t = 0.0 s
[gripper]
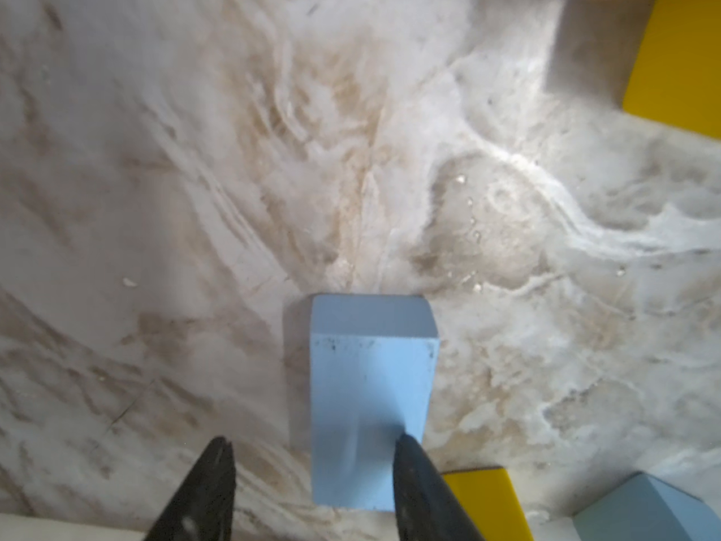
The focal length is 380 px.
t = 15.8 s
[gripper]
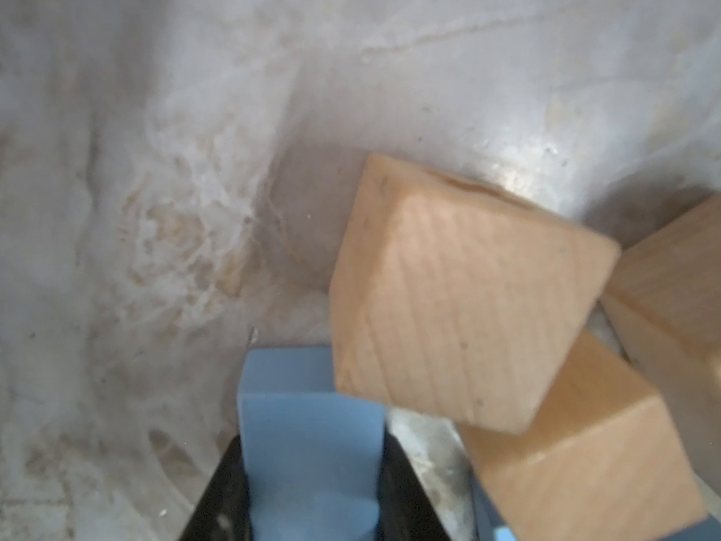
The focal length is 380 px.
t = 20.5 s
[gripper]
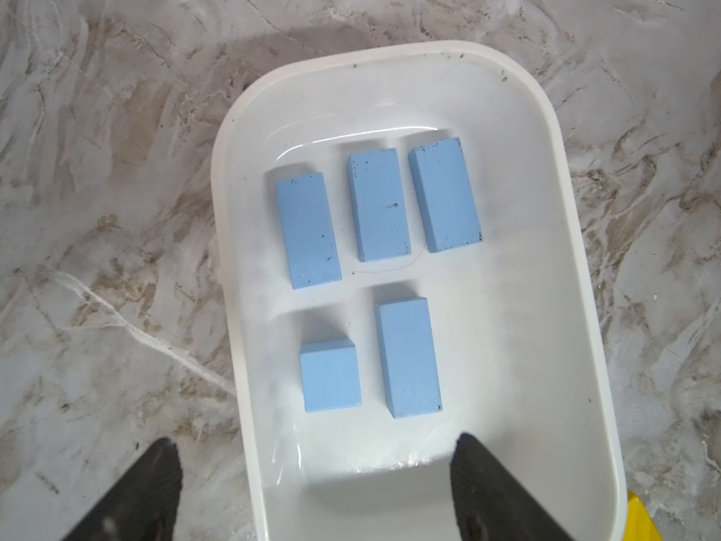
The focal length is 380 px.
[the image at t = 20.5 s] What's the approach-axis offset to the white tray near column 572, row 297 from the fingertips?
83 mm
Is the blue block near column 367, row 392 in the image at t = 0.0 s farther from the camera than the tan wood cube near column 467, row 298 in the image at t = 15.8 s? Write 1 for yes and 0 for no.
1
